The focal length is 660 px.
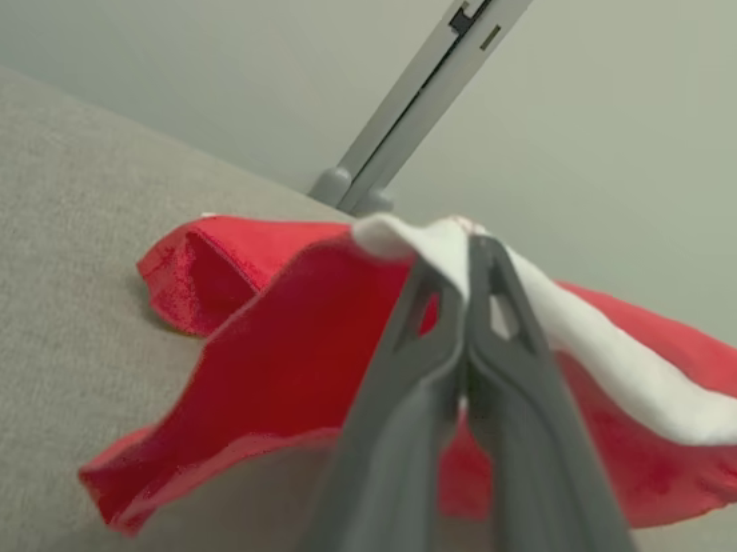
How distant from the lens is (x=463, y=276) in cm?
9.2

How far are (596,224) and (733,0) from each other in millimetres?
363

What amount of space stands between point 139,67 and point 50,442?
0.596 meters

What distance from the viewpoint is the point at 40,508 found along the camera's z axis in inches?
8.80

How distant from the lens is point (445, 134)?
33.09 inches

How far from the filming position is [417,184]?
888 millimetres

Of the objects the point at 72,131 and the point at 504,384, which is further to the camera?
the point at 72,131

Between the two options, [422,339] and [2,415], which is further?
[2,415]

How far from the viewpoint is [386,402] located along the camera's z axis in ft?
0.246

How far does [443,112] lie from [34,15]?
1.523 ft

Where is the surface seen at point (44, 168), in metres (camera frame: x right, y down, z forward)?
(-0.159, -0.054, 0.338)

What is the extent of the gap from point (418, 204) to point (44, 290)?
639 millimetres

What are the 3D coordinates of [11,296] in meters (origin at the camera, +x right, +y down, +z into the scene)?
(-0.139, 0.008, 0.271)

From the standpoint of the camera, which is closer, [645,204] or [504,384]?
[504,384]

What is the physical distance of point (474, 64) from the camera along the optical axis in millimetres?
780

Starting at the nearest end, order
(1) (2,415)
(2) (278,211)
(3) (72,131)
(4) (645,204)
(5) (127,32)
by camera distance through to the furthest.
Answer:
(1) (2,415) < (3) (72,131) < (2) (278,211) < (5) (127,32) < (4) (645,204)

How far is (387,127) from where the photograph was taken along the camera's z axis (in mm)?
826

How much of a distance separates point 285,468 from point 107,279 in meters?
0.115

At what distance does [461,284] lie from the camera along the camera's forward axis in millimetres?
90

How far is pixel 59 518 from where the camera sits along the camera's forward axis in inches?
8.82

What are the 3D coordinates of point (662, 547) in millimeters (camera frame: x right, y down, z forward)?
(183, 169, 398)

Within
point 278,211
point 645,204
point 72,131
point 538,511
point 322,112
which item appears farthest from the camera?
point 645,204

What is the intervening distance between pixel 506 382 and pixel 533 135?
830mm
